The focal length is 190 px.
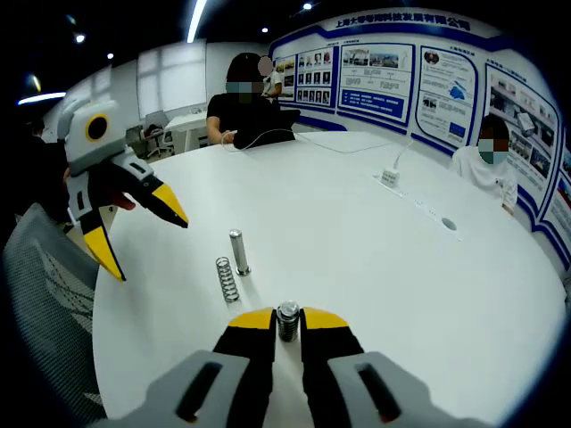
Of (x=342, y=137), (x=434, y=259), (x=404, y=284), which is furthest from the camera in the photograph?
(x=342, y=137)

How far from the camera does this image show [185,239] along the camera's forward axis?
234 mm

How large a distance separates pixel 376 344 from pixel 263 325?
0.123 metres

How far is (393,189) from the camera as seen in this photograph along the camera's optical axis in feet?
1.228

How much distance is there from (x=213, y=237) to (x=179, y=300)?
0.333 ft

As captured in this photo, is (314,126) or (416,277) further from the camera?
(314,126)

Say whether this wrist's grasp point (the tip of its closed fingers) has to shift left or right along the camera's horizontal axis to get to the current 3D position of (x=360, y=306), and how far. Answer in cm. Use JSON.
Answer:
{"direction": "right", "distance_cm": 6.9}

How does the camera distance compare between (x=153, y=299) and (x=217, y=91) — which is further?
(x=217, y=91)

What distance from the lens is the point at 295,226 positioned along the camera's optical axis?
0.264m

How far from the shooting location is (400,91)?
1.489 metres

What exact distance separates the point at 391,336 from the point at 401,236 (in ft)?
0.532

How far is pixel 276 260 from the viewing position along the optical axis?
214mm

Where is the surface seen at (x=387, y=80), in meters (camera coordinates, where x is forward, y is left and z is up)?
(1.543, -1.176, 1.663)

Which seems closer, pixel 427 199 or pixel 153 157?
pixel 427 199

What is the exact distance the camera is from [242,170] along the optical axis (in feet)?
1.374

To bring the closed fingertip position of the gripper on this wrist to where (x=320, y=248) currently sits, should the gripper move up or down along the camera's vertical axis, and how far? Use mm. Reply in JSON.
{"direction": "up", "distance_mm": 27}

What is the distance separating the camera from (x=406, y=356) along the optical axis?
0.115 m

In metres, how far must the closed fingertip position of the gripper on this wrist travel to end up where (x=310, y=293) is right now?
0.058

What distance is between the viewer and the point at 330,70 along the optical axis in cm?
219.6

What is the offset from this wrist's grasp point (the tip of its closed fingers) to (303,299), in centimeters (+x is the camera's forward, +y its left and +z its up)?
(4.9, -1.1, -1.6)

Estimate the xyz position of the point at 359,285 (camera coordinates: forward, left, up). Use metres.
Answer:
(0.186, -0.077, -0.071)

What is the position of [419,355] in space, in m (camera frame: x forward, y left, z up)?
(0.112, -0.126, -0.130)

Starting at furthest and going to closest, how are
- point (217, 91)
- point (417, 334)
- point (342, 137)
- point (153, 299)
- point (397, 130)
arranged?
point (217, 91) → point (397, 130) → point (342, 137) → point (153, 299) → point (417, 334)

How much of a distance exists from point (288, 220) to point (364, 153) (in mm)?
464

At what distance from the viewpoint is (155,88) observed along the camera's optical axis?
2.542 meters

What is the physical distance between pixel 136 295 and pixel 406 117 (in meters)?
2.450

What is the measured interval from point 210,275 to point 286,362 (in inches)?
4.83
